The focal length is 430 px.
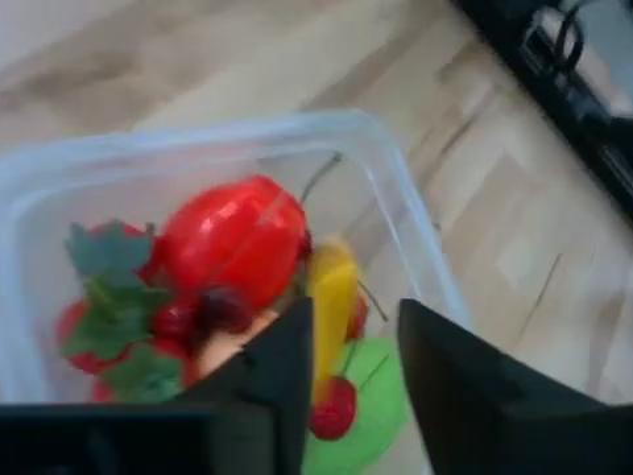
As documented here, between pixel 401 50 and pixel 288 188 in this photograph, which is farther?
pixel 401 50

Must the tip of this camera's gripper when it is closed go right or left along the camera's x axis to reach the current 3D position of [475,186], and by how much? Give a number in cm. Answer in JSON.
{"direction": "right", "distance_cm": 11.4}

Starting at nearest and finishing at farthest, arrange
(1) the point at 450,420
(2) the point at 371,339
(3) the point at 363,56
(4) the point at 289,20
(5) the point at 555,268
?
(1) the point at 450,420 → (2) the point at 371,339 → (4) the point at 289,20 → (3) the point at 363,56 → (5) the point at 555,268

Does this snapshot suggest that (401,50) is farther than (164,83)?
Yes

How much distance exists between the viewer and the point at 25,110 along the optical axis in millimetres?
199

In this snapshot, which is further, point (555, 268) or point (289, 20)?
point (555, 268)

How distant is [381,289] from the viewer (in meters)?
0.262

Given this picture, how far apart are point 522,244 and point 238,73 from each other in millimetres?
250

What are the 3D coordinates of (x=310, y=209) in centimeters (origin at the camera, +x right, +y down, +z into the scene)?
(-0.4, -1.7, 25.6)

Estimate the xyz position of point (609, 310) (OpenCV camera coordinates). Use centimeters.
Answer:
(25.6, 6.4, 36.8)

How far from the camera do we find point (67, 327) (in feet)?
0.486

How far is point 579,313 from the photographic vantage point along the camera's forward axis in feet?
1.137

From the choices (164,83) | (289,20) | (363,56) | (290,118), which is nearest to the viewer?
(164,83)

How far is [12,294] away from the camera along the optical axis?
12.4 centimetres

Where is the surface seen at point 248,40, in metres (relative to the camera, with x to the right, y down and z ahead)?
(-0.043, -0.126, 0.273)

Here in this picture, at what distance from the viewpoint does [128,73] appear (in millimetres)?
229

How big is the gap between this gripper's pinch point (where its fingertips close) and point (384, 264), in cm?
16.2

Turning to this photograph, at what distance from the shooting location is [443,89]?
13.92 inches

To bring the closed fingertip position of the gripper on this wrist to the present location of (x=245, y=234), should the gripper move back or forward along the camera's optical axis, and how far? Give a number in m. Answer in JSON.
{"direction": "forward", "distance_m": 0.064}

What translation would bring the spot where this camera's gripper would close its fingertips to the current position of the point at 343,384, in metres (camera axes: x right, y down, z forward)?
(0.000, 0.037, 0.057)

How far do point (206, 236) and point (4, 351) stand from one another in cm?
7.4

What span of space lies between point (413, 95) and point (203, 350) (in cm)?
25.7

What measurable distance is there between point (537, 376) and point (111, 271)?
0.145 meters

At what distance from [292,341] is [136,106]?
0.632ft

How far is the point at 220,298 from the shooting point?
16.7 centimetres

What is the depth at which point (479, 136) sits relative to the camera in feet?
1.171

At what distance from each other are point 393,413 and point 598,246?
0.307 metres
